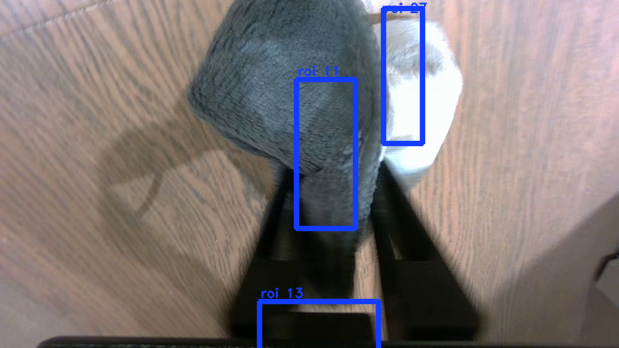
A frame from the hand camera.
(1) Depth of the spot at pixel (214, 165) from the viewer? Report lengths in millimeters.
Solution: 243 mm
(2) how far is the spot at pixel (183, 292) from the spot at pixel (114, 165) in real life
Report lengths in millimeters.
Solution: 157 mm
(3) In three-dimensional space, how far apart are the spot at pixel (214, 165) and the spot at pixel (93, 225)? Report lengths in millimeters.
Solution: 117 mm
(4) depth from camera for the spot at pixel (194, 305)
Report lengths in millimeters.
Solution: 333 mm
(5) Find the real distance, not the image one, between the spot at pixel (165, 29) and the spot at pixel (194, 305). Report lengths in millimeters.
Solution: 275 mm
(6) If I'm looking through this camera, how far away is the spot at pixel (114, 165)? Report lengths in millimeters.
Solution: 230 mm
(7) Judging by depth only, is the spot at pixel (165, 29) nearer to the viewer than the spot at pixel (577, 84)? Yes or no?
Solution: yes
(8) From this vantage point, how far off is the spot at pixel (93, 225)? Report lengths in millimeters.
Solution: 256 mm
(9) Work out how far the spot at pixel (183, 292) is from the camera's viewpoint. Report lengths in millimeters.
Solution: 319 mm
